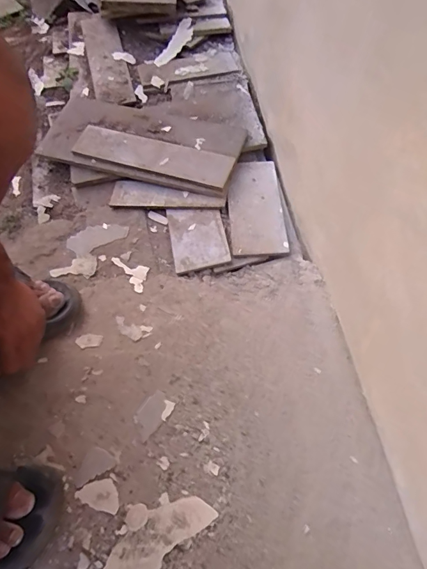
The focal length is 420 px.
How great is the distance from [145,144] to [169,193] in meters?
0.105

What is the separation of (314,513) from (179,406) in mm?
195

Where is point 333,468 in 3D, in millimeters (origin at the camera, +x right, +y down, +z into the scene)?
(141, 216, 493)

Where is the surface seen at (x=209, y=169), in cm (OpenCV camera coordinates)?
(-0.7, -18.8, 68.9)

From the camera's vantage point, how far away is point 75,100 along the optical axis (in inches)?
32.52

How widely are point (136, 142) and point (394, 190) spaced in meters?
0.493

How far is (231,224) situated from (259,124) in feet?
0.748

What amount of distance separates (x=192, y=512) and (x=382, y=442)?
236 millimetres

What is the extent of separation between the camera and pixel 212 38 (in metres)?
0.918

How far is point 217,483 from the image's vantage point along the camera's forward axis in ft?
1.603

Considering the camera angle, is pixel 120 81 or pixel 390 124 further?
pixel 120 81

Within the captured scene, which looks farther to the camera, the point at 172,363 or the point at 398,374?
the point at 172,363

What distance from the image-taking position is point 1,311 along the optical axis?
1.665 ft

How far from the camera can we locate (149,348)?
570mm

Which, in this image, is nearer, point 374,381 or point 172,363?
point 374,381

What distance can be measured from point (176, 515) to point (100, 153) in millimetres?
578

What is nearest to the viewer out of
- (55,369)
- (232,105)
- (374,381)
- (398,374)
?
(398,374)

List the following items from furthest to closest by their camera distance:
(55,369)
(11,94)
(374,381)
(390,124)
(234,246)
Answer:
(234,246) > (55,369) > (374,381) > (390,124) > (11,94)

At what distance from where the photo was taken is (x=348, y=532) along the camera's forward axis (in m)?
0.463

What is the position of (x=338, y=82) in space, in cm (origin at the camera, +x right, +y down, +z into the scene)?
(13.8, -22.4, 46.7)

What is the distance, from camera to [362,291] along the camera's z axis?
500 mm

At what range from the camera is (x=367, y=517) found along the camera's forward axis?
1.533 ft

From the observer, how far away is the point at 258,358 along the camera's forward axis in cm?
56.0
